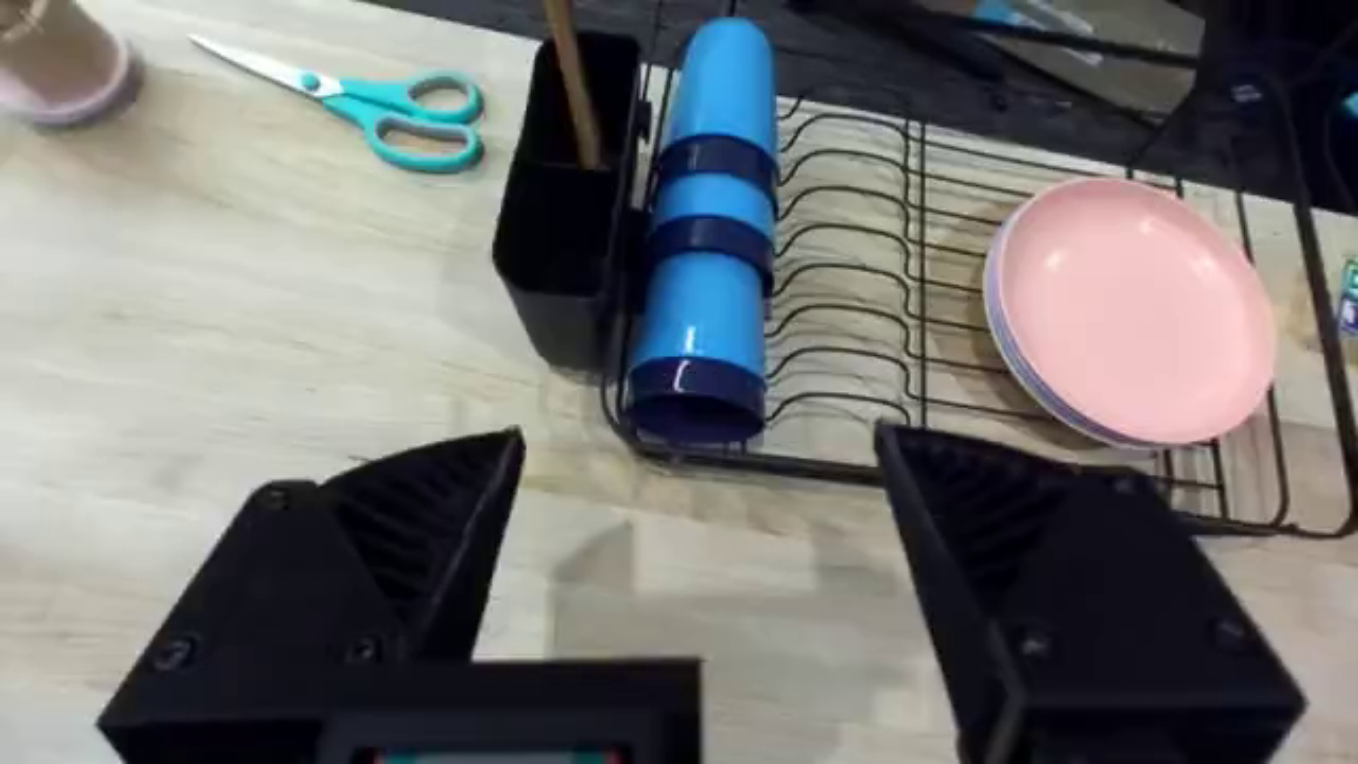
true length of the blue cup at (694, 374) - 10.5 centimeters
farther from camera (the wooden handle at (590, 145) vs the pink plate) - the pink plate
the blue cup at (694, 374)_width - 6.5 centimeters
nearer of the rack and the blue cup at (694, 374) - the blue cup
